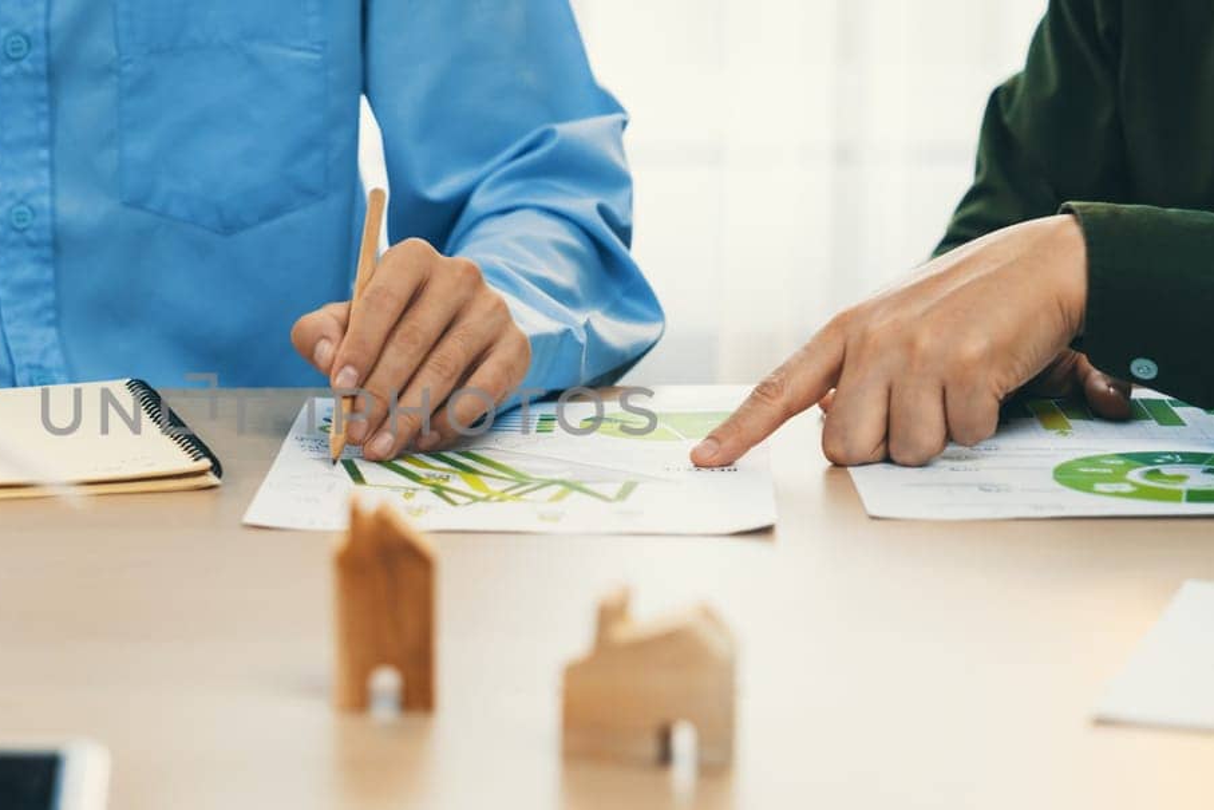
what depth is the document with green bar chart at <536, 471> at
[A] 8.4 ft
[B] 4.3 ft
[B]
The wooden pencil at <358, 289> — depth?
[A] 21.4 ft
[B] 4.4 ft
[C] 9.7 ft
[B]
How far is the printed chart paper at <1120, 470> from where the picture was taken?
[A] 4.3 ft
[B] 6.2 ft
[A]
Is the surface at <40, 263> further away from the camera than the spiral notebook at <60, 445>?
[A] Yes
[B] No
[A]
